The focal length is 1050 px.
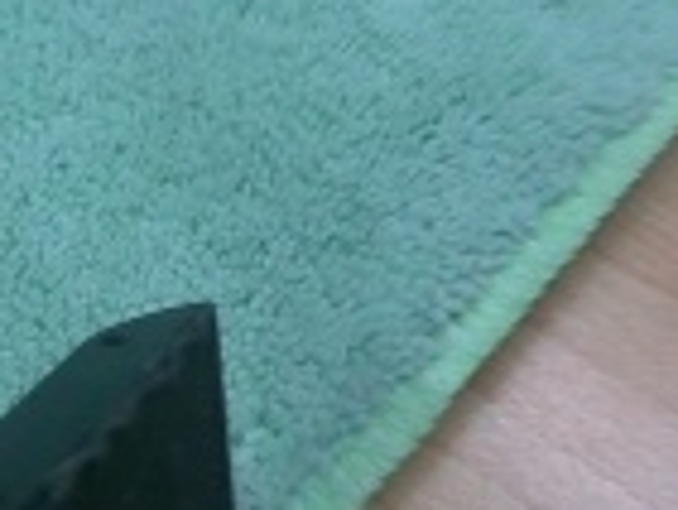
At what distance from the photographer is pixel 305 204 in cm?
13.3

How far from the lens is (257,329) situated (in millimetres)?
126

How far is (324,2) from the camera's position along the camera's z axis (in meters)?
0.148

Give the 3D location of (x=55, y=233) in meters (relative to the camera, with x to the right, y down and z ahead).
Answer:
(-0.034, -0.002, 0.137)

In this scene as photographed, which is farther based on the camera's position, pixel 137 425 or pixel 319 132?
pixel 319 132

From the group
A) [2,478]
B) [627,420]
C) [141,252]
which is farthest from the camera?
[141,252]

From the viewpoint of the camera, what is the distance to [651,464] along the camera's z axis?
4.34 inches

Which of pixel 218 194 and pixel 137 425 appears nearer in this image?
pixel 137 425

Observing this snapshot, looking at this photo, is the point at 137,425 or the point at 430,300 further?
the point at 430,300

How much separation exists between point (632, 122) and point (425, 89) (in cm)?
2.7

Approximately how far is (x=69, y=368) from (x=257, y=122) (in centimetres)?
6.1

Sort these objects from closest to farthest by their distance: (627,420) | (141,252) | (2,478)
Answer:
(2,478), (627,420), (141,252)

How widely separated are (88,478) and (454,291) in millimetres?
62

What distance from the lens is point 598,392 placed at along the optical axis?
115 mm

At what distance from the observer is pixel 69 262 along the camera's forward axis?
0.134m

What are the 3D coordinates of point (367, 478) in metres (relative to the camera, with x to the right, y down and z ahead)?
(0.004, 0.025, 0.115)

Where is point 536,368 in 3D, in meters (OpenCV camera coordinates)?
(0.023, 0.013, 0.118)

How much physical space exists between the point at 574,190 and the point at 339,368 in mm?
36

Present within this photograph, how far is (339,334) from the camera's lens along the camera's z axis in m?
0.124

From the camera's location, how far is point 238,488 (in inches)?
4.61

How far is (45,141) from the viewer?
0.144m

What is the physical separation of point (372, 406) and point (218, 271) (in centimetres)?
2.6

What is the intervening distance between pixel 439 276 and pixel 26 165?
0.183 feet
